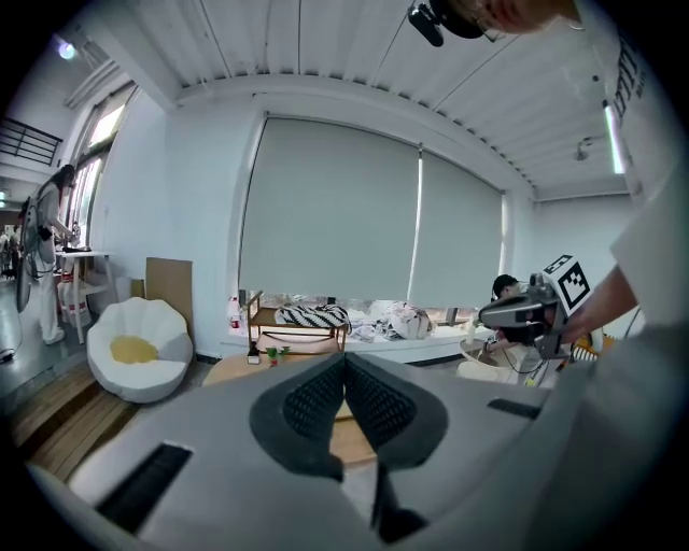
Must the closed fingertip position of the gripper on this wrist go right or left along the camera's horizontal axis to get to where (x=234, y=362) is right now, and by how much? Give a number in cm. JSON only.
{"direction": "left", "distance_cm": 68.5}

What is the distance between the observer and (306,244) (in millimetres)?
1444

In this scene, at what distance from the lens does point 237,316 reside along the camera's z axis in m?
1.27

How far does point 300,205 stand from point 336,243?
485 mm

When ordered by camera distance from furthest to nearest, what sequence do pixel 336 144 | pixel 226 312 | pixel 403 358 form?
pixel 403 358, pixel 336 144, pixel 226 312

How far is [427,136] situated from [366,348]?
2377mm

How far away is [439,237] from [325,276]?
1356 mm

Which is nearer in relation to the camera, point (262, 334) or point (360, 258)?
point (262, 334)

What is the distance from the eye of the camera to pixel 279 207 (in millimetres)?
1360

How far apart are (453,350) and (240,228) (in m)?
2.73

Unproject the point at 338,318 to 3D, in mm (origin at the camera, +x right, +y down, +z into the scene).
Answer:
(-35, 292, 1094)

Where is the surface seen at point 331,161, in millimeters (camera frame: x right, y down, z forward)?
(-121, -1095, 1377)

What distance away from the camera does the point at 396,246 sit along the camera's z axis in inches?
63.11

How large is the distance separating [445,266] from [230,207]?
2250mm

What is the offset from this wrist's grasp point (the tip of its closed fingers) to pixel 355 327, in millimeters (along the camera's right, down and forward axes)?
(113, 466, 1461)

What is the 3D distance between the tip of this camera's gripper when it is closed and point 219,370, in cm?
106.5

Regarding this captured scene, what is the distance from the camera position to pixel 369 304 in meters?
1.94

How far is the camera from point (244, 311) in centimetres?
136.4

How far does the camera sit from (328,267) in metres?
1.51

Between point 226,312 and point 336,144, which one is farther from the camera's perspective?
point 336,144

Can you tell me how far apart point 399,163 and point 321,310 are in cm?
168.6

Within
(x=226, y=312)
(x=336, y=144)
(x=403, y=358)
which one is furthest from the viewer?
(x=403, y=358)

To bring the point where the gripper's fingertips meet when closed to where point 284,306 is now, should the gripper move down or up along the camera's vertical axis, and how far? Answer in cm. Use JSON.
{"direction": "down", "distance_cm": 17.7}

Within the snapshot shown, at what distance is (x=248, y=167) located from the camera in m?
1.20

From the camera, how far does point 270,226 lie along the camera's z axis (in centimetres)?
137.0

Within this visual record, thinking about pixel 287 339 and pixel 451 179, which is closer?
pixel 287 339

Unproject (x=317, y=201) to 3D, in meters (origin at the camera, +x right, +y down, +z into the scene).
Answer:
(-0.244, -0.680, 1.410)
